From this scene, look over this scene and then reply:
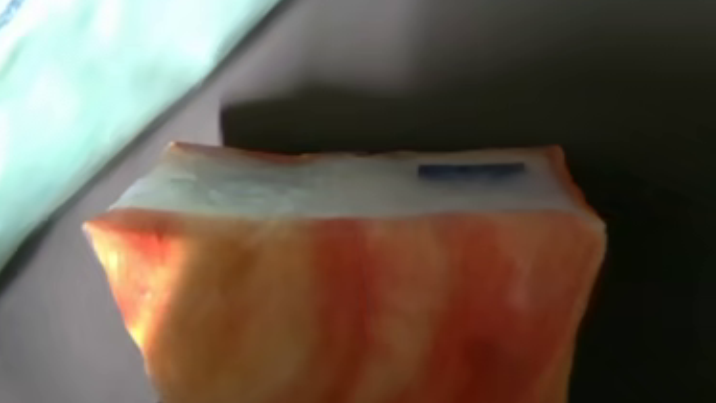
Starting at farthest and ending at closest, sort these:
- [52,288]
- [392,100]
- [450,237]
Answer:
[52,288]
[392,100]
[450,237]

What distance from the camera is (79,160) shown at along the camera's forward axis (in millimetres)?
79

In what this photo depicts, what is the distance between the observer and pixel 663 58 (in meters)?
0.071

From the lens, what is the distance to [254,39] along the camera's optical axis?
0.269 ft

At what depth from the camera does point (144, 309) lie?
0.210 feet

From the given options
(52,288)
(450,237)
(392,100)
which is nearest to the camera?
(450,237)

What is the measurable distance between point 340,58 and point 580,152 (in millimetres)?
32

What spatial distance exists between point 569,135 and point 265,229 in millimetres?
40

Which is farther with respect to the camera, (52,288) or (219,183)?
(52,288)

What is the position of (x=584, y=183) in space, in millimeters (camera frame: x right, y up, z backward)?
(28, 2, -78)

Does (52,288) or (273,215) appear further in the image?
(52,288)

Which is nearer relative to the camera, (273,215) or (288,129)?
(273,215)

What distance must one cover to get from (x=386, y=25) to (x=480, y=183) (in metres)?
0.024

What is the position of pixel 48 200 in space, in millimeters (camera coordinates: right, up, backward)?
(-42, 0, -84)

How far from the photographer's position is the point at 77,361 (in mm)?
114

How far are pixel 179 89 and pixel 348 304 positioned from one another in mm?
36

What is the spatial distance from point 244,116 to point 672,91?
0.054 metres

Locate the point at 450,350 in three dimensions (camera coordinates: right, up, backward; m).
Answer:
(0.009, -0.015, -0.062)

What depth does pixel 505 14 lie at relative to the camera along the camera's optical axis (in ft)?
0.240

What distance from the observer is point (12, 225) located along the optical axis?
0.085m

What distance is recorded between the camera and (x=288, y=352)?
6.4 centimetres

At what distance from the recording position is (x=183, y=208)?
0.208 ft

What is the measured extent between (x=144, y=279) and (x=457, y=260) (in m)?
0.031
